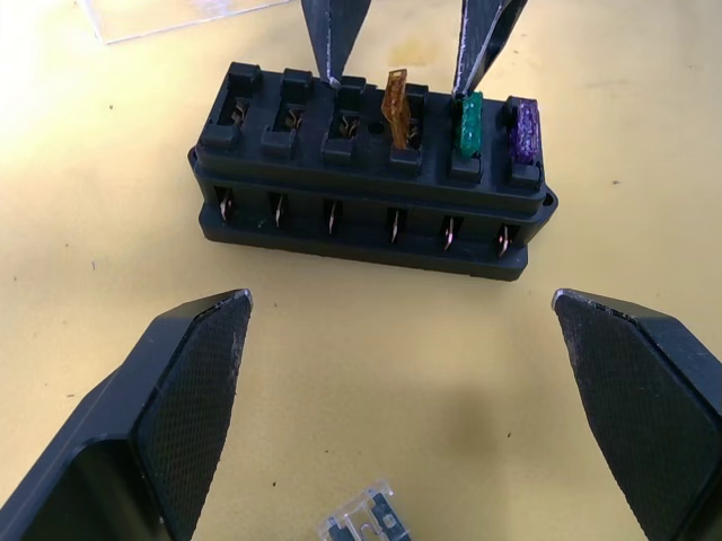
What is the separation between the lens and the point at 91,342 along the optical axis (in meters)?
0.111

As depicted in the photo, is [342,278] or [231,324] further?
[342,278]

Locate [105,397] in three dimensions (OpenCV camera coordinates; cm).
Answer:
(-3.5, 1.9, 6.1)

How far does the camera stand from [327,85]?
0.404 feet

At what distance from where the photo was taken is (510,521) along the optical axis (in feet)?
0.316

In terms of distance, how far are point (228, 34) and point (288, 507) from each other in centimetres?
16.3

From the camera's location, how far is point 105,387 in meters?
0.063

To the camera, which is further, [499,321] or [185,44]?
[185,44]

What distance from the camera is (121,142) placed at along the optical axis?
143mm

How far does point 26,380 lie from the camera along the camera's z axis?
106 mm

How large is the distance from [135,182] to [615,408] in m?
0.138

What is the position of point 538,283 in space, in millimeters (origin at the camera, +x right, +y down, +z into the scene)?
(51, 6, 127)

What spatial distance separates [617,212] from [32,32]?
0.711ft

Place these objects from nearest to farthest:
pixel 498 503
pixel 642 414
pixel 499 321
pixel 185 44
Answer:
pixel 642 414 < pixel 498 503 < pixel 499 321 < pixel 185 44

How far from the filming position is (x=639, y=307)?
8.2 cm

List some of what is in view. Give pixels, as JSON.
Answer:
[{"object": "clear cover", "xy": [169, 17]}]

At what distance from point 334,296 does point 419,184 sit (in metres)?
0.038

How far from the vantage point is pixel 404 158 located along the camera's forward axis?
0.107 m
